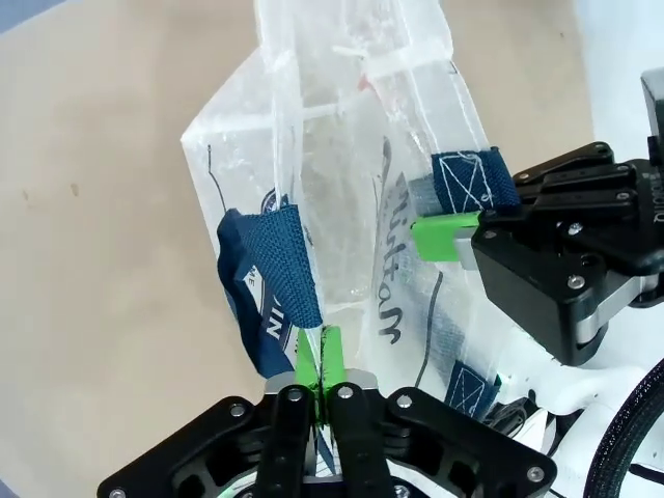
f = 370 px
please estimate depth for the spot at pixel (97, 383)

Roughly 14.1 inches from the viewpoint.

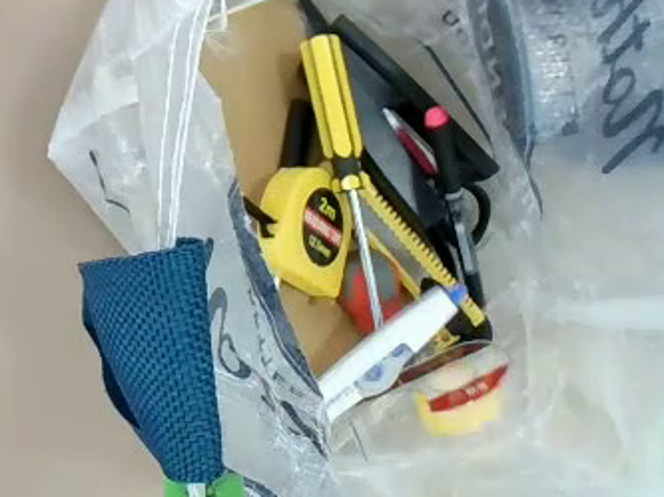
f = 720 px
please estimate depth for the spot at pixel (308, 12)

Roughly 15.8 inches from the viewpoint.

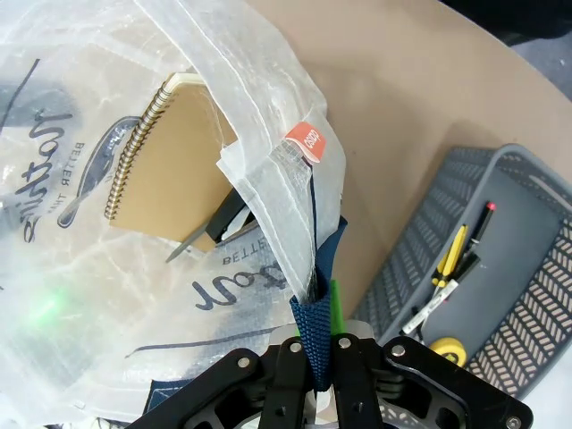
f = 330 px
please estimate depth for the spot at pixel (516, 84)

Roughly 11.3 inches from the viewpoint.

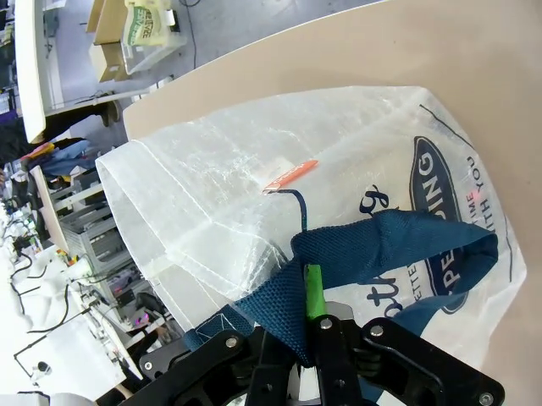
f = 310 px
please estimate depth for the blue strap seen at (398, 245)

Roughly 6.2 inches from the viewpoint.

